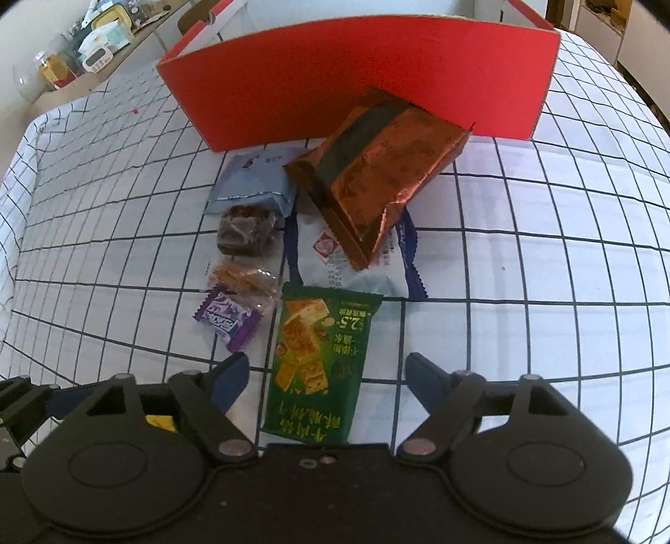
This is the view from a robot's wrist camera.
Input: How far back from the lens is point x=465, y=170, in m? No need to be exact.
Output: 0.20
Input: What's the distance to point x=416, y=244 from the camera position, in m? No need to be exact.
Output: 0.19
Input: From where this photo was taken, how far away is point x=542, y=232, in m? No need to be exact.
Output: 0.17
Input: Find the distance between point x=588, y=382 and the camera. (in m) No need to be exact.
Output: 0.13
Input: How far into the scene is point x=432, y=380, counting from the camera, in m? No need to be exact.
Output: 0.10
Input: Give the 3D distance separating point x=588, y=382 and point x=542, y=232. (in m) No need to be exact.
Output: 0.10
